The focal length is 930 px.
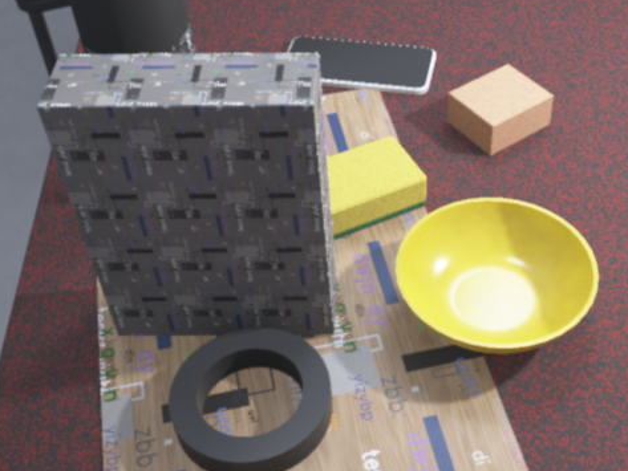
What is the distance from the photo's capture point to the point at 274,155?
1.985 feet

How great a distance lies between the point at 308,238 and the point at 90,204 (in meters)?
0.149

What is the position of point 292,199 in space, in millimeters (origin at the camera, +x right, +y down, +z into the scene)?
(-14, -24, 632)

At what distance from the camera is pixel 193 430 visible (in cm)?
65.6

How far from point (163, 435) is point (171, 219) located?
15.9 centimetres

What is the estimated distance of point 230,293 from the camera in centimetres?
70.6

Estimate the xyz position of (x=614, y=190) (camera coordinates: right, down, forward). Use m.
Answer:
(0.273, -0.041, 0.829)

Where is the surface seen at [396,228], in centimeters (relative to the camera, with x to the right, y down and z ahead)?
(7.2, -0.6, 81.3)

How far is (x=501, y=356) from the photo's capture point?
711 mm

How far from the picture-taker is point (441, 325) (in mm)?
718

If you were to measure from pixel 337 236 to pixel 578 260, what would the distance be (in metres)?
0.205

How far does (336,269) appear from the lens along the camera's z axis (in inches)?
30.86

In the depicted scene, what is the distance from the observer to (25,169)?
2.332 meters

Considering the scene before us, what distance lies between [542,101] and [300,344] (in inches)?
13.79

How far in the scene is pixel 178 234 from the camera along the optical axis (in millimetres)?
663

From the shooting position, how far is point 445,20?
1037 millimetres
